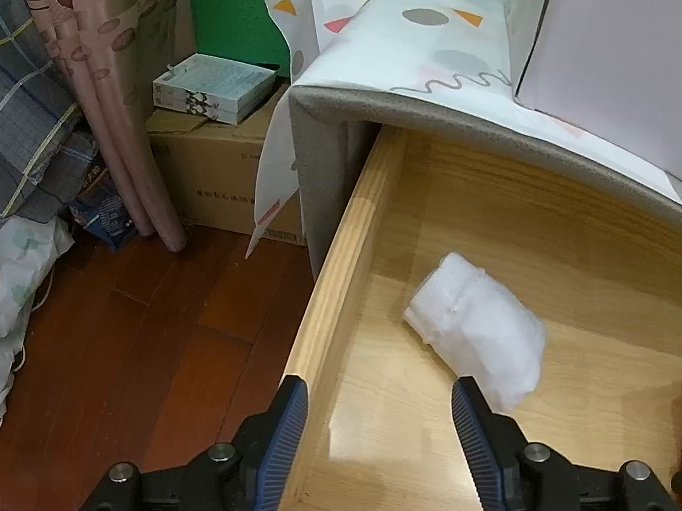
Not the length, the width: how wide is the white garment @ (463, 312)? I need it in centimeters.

Approximately 5.7 centimeters.

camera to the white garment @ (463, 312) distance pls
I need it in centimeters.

It's roughly 19.7 centimeters from the lens.

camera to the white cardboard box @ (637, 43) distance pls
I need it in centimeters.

I'd say 9.1 centimeters.

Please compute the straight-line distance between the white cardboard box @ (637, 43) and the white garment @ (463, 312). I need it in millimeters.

Around 167 millimeters.

